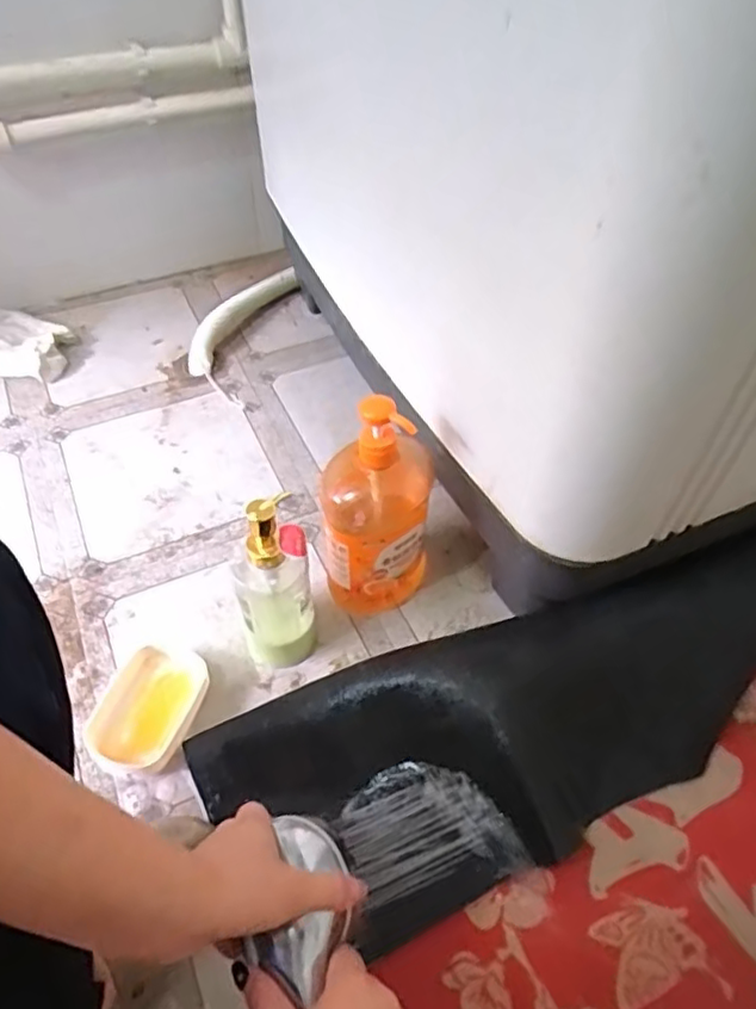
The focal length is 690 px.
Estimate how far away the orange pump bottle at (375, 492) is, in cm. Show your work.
Opposite edges: (383, 394), (364, 615)
Actual size: about 22.5 cm
Size in the image = sqrt((383 - 364)^2 + (615 - 394)^2) = 222 px
Distance from the camera = focal length * actual size / size in the image = 690 * 22.5 / 222 = 69.9 cm
